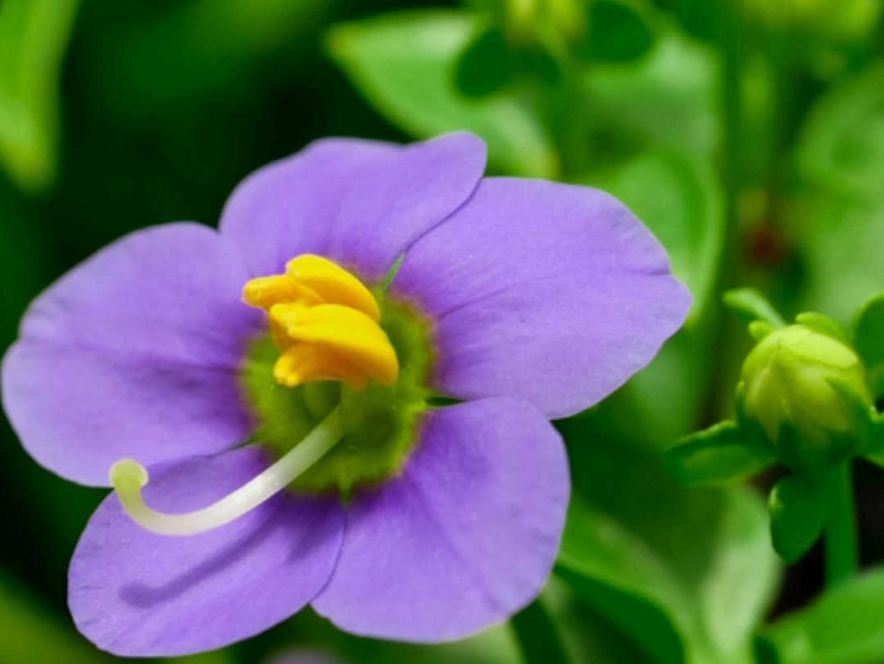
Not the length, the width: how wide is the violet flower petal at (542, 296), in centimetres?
From the image, the width of the violet flower petal at (542, 296) is estimated at 1.6 centimetres.

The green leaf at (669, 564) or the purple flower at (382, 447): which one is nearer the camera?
Checking the green leaf at (669, 564) against the purple flower at (382, 447), the one with less depth is the purple flower.

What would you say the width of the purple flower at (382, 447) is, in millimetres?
Side to side, the width of the purple flower at (382, 447) is about 35 millimetres.

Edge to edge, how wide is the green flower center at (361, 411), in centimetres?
Side to side, the width of the green flower center at (361, 411) is about 1.1 centimetres.

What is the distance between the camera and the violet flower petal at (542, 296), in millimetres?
The camera is separated from the violet flower petal at (542, 296) by 121 millimetres.

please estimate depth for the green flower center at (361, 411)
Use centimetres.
The camera is separated from the green flower center at (361, 411) by 13.0 centimetres.

